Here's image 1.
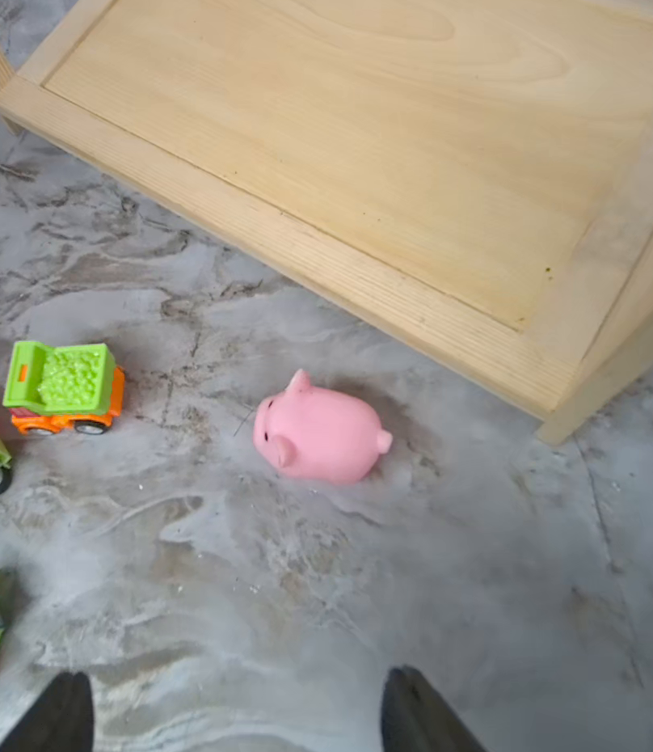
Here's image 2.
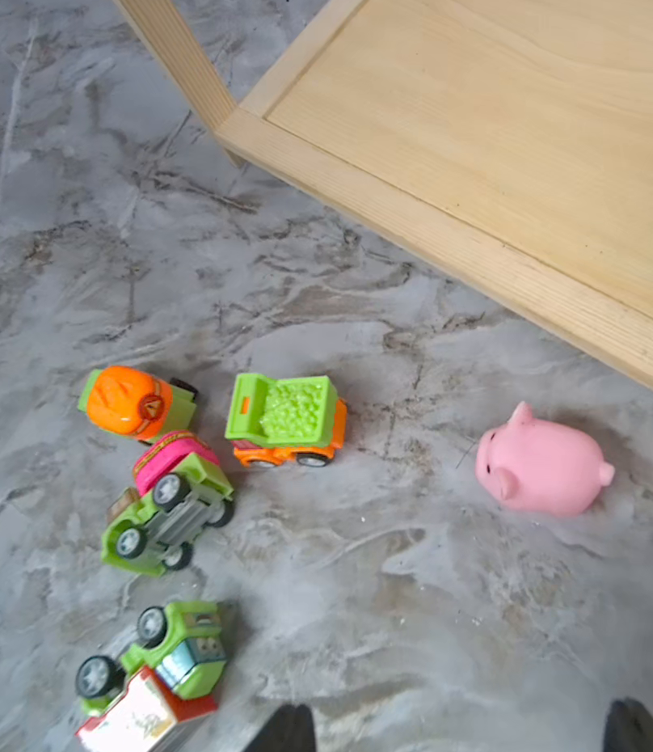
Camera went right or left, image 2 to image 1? right
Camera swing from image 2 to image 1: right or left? right
